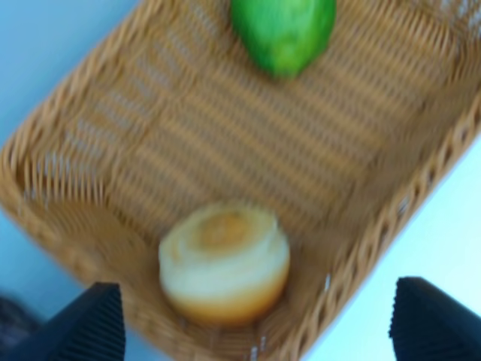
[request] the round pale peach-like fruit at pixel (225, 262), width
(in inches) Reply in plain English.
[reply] 2.7 inches
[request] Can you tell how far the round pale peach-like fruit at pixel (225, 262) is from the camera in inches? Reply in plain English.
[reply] It's about 9.0 inches away.
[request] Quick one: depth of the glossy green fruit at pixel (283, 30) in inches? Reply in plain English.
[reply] The camera is 9.9 inches from the glossy green fruit at pixel (283, 30).
